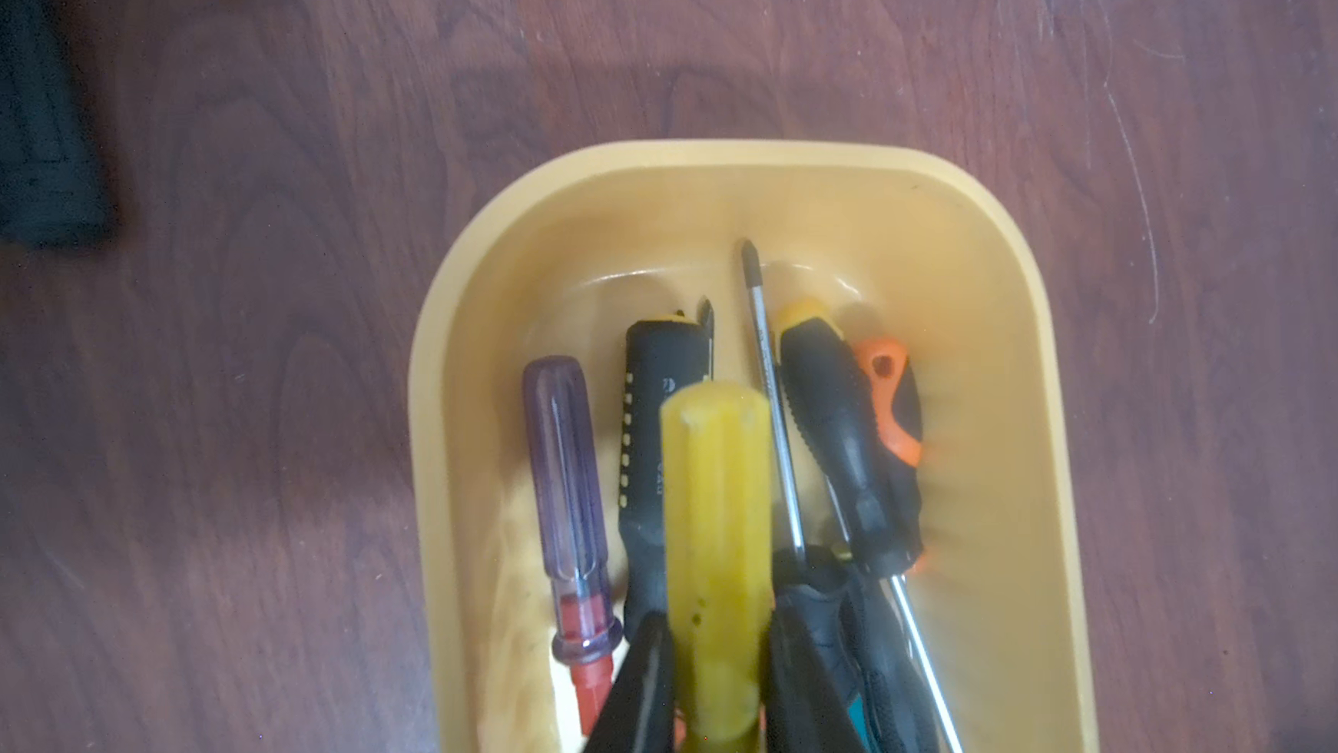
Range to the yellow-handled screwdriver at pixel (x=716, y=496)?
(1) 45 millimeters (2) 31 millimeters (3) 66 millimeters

(3) 66 millimeters

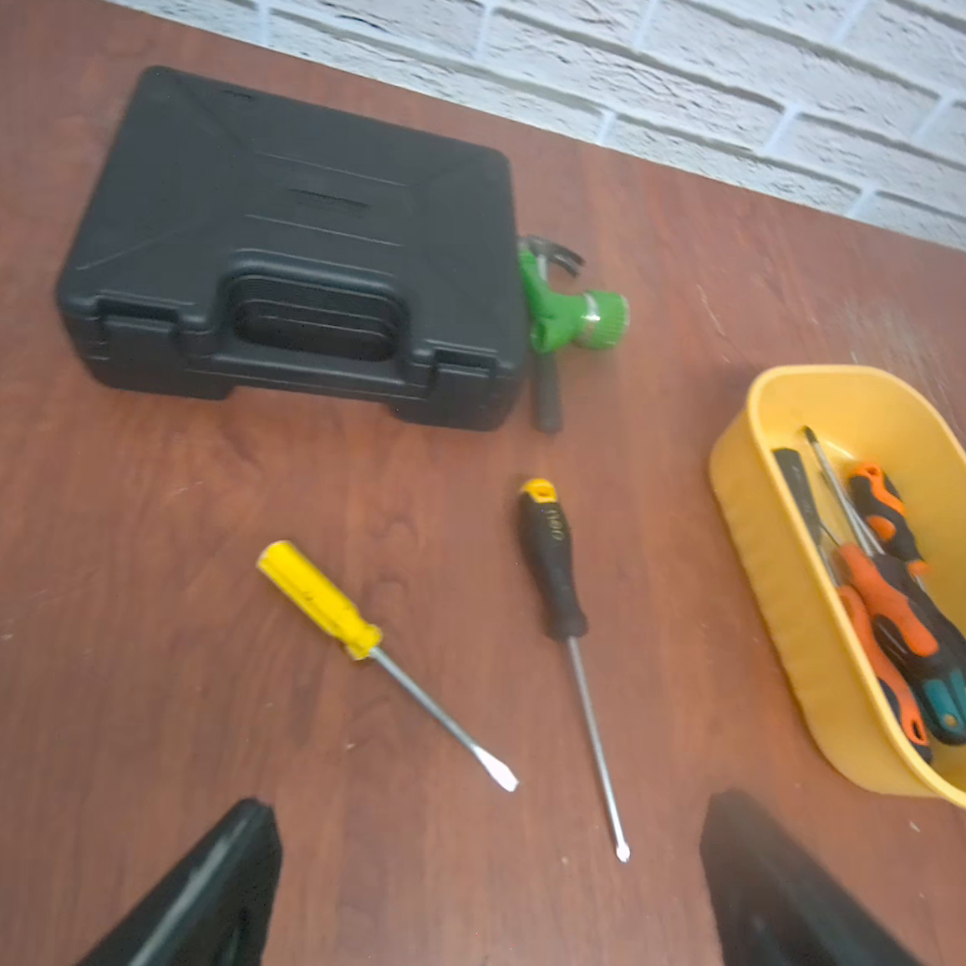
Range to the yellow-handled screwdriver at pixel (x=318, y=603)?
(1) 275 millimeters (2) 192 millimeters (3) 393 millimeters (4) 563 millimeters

(1) 275 millimeters

